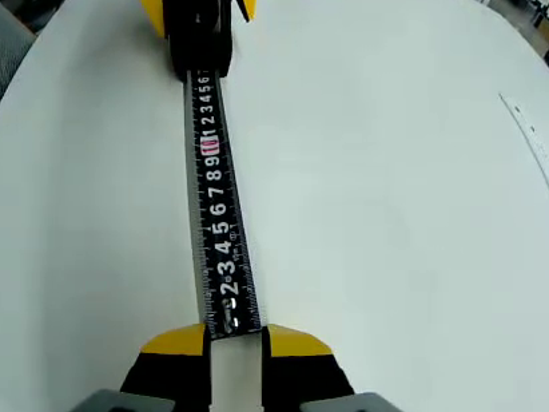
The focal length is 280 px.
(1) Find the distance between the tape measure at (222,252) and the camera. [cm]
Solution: 13.2 cm
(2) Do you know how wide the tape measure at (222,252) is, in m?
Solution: 0.023 m
